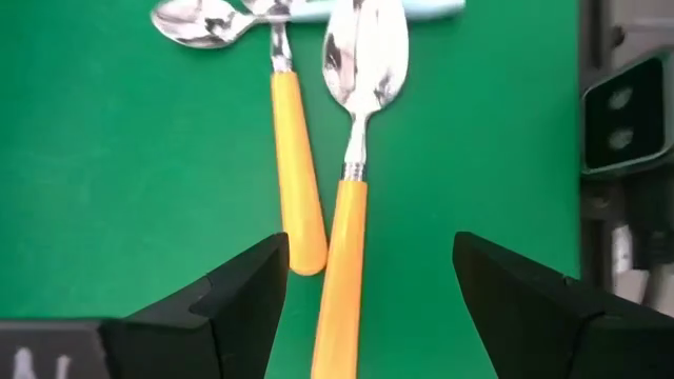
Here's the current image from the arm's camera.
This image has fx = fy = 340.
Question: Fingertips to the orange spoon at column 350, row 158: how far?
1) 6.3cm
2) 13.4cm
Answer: 1

